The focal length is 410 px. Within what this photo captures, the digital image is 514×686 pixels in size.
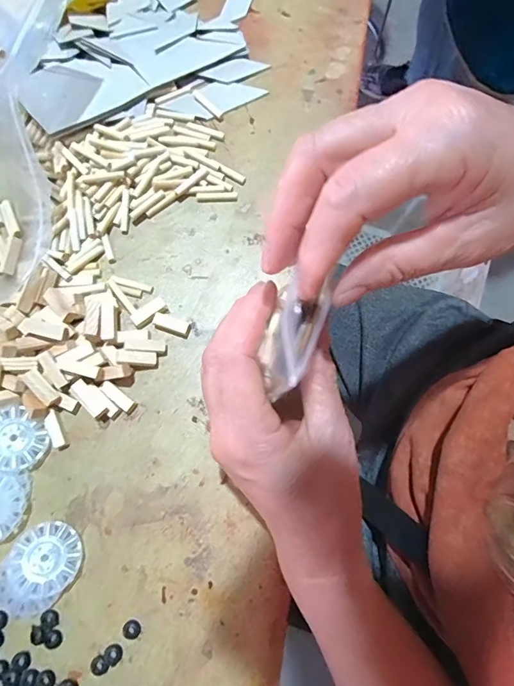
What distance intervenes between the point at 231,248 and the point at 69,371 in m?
0.139

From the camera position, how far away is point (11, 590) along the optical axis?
0.243m

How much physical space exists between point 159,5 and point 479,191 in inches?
13.86

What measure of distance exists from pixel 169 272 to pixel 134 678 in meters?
0.251

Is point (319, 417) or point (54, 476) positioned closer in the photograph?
point (319, 417)

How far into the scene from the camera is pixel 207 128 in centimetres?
32.4

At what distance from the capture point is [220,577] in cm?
25.0

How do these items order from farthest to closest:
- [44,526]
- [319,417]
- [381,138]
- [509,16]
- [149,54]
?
[509,16] → [149,54] → [44,526] → [319,417] → [381,138]

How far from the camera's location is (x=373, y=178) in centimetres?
13.8

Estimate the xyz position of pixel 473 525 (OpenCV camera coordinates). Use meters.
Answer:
(0.148, 0.125, 0.283)

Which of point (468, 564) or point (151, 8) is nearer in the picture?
point (468, 564)

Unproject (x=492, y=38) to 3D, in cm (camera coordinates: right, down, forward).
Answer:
(32.8, -42.4, 57.6)

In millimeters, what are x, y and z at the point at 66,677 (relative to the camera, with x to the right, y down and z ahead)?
(-110, 192, 238)

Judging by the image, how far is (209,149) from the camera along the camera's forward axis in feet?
1.050

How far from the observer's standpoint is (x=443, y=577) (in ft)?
0.958

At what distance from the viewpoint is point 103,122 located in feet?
1.027

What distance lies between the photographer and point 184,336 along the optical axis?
0.285 m

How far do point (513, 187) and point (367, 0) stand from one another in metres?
0.317

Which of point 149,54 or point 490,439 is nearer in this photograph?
point 490,439

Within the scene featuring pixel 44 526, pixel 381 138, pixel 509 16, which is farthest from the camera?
pixel 509 16

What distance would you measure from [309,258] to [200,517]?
0.182m

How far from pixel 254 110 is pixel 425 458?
0.321 meters

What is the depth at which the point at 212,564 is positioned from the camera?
0.824 ft
